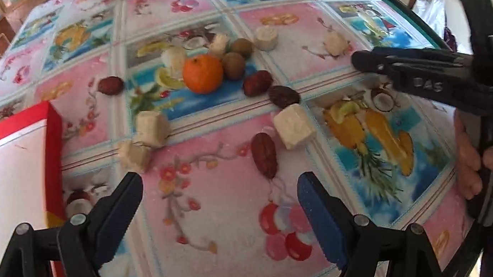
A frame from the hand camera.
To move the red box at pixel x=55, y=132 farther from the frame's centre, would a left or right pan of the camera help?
Right.
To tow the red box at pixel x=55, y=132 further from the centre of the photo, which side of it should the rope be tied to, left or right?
Left.
